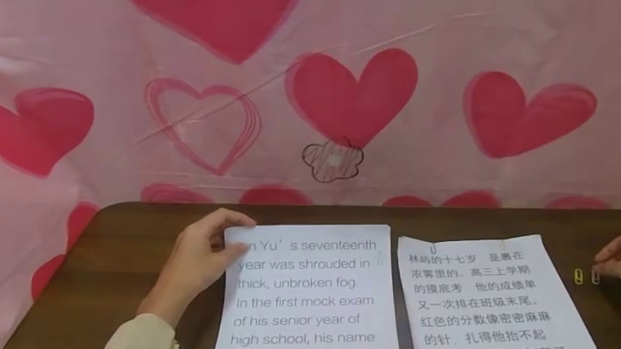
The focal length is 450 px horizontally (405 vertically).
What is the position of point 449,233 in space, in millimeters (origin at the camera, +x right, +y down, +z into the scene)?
(205, 95, 638)

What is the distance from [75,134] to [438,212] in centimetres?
51.6

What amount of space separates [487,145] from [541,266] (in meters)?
0.20

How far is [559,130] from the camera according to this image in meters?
0.56

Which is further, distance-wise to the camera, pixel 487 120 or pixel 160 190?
pixel 160 190

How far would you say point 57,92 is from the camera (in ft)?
1.90

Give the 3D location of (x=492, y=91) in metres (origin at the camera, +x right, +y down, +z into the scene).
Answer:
(0.226, -0.113, 0.553)

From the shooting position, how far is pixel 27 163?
2.075 feet

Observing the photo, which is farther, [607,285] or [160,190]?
[160,190]

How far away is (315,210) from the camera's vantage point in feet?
2.34

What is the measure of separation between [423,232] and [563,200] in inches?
8.89

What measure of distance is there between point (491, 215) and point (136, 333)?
20.59 inches

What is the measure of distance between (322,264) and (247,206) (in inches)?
8.52

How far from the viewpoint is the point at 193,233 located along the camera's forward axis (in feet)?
1.66

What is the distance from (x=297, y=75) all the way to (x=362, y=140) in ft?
0.42

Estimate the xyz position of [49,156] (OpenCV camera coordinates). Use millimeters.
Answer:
(-340, -22, 638)

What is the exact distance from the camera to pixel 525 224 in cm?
64.1

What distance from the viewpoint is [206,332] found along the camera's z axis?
0.52 m

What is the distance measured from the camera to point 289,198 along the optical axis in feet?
2.32

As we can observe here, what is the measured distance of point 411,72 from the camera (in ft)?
1.80
